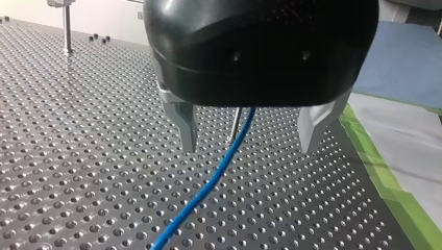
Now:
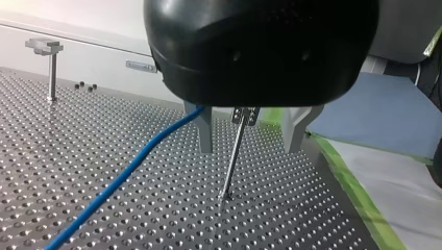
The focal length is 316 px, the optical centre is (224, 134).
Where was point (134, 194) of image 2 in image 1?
[148, 137]
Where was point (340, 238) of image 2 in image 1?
[339, 178]
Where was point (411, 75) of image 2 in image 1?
[434, 24]
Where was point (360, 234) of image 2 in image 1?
[358, 176]
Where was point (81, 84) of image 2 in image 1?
[95, 37]
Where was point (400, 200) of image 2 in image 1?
[405, 147]
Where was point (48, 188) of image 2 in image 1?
[70, 131]
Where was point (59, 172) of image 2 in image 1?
[79, 118]
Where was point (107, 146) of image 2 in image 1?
[122, 95]
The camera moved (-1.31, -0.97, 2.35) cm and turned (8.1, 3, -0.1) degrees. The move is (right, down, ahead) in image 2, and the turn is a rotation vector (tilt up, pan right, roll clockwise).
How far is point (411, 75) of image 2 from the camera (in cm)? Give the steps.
Match in image 1: (434, 24)
Lens distortion: small
With the camera's turn undone = (434, 24) rotated by (-8.1, -3, 0.1) degrees = (404, 75)
Shift in x = 404 - 411 = -7 px, too small to triangulate
Depth: about 125.0 cm
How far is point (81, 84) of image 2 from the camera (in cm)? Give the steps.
Match in image 1: (95, 37)
Lens distortion: small
With the camera's turn undone = (95, 37) rotated by (-8.1, -3, 0.1) degrees = (80, 82)
Shift in y = 82 - 84 = -2 px, too small to triangulate
Depth: about 74.8 cm
